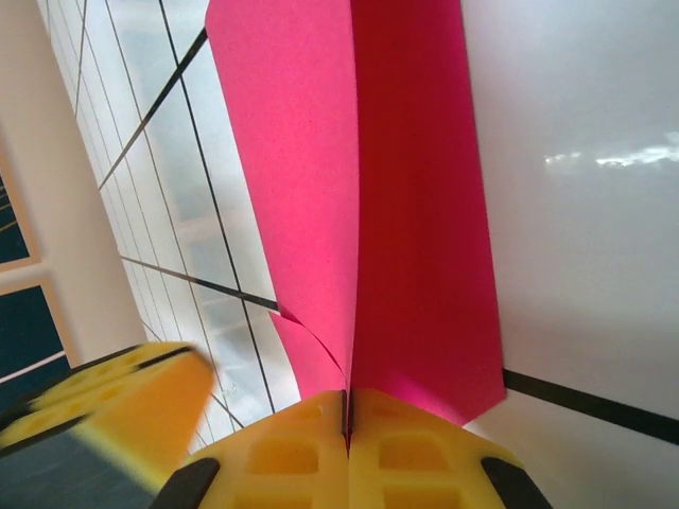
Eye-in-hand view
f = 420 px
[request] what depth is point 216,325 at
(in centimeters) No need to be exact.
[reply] 25 centimeters
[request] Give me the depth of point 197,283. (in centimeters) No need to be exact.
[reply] 26 centimeters
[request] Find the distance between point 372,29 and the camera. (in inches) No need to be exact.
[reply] 3 inches
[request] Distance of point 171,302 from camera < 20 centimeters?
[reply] no
